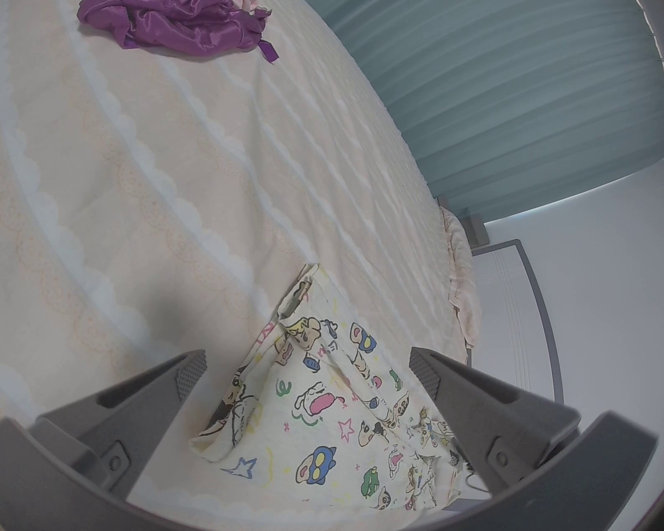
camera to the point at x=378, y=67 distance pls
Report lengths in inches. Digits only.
38.7

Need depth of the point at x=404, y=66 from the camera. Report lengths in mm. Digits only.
945

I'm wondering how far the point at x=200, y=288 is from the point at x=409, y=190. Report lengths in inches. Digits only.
28.6

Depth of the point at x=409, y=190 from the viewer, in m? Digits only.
0.702

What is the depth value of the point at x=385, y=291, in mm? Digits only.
356

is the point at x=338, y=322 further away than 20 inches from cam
no

